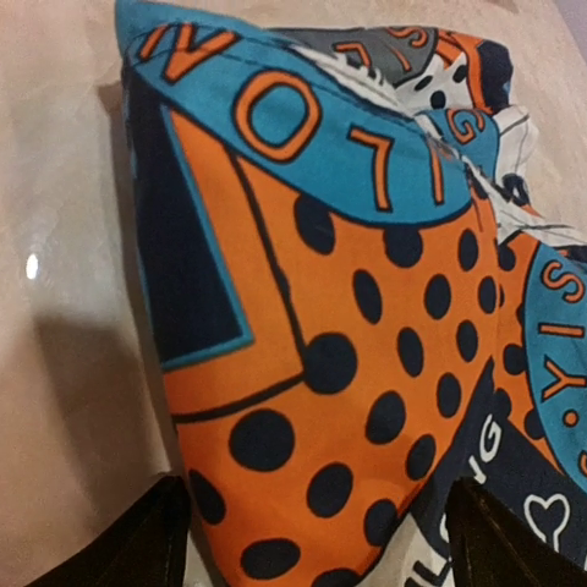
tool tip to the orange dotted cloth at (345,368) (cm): 3.8
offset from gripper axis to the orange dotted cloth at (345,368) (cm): 0.6 to the right and 3.7 up
